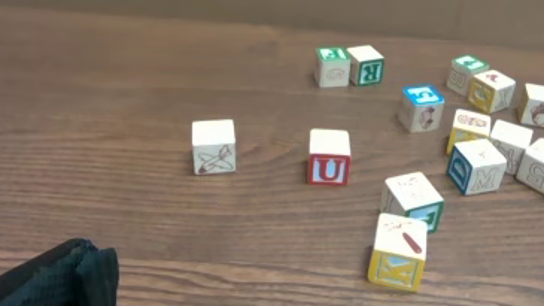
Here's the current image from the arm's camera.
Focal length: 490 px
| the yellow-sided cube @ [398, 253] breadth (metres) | 0.03 |
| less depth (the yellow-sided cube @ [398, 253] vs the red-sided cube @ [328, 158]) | yellow-sided cube |
